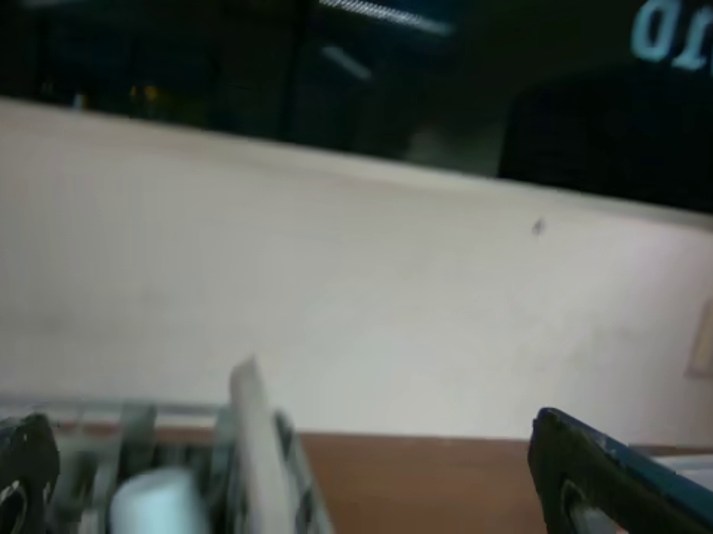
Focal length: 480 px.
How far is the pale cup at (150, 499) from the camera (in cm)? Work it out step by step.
Actual size ≈ 6.2 cm
Edge pixels: (113, 499), (202, 499)
Size in the image = 202 - 113 = 89 px
Depth = focal length × actual size / size in the image = 480 × 6.2 / 89 = 33.4 cm
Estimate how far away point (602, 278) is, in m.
0.727
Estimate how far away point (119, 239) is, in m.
0.593
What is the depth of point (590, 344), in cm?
75.0
